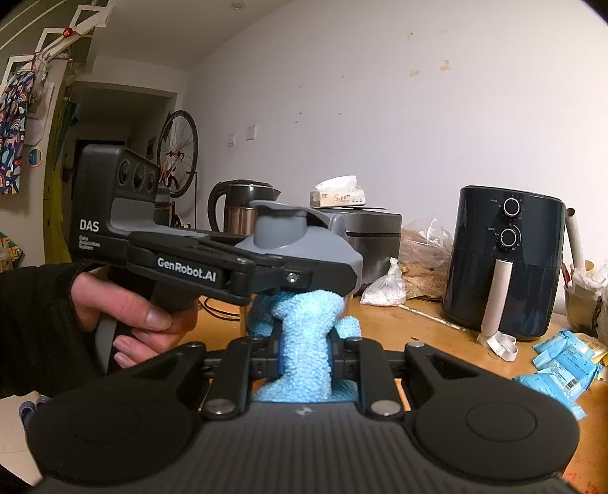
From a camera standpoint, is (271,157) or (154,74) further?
(154,74)

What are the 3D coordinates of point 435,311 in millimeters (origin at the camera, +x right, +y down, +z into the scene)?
(304, 124, 582)

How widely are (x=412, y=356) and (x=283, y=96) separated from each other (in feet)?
5.366

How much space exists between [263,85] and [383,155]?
3.249 feet

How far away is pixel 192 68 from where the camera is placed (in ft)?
7.489

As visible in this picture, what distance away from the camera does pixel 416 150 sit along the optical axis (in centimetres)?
94.8

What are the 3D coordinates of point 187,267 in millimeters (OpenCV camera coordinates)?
(-51, 5, 119)

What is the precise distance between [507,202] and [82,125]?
4.687 meters

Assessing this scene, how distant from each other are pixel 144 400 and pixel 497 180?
1.021 meters

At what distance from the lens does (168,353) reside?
3.11 inches

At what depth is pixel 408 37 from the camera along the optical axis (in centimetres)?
87.0

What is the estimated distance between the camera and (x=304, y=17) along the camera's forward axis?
1.244 m

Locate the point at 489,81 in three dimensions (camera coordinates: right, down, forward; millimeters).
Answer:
(670, -623, 692)

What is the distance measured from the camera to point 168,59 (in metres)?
2.049

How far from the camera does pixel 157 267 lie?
0.406 feet

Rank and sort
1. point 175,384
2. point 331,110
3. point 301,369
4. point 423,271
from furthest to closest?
point 331,110 → point 423,271 → point 301,369 → point 175,384

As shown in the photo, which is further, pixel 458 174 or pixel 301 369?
pixel 458 174

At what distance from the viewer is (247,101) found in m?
1.649

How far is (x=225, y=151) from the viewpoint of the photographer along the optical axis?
1.852 metres

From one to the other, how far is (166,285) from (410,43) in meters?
1.273

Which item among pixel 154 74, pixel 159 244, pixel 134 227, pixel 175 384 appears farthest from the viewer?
pixel 154 74

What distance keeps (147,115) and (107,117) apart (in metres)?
0.678

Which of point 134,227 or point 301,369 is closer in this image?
point 301,369
